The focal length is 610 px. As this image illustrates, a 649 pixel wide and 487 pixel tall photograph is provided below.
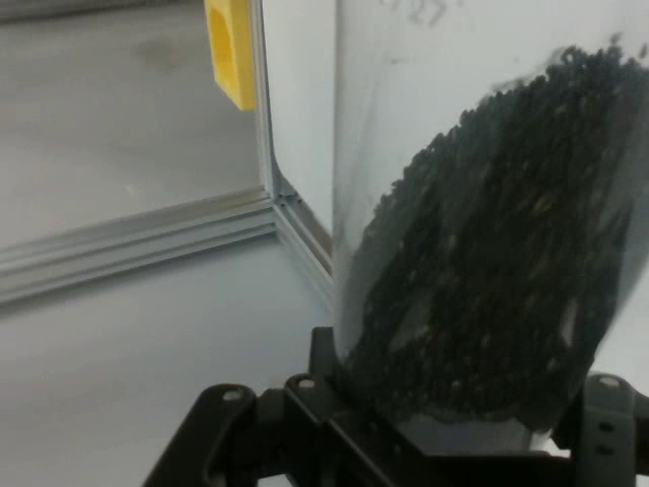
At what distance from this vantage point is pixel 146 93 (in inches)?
51.88

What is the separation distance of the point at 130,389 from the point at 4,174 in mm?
534

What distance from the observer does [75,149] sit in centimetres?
110.8

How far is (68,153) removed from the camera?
1096 millimetres

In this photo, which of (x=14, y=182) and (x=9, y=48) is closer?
(x=14, y=182)

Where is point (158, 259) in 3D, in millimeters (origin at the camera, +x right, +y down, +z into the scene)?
(-232, 23, 856)

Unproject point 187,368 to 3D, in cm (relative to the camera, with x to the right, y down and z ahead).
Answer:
(-16.0, 14.7, 71.6)

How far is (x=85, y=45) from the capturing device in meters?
1.504

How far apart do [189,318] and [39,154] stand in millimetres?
509

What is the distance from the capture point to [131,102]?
4.192 ft

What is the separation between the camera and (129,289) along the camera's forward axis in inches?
32.27

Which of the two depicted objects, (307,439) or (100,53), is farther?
(100,53)

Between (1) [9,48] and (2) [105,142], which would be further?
(1) [9,48]

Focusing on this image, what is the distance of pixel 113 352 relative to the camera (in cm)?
73.0

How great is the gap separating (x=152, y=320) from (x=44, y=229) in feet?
0.892

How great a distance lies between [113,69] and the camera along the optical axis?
140.0 centimetres

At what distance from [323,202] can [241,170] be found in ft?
1.558
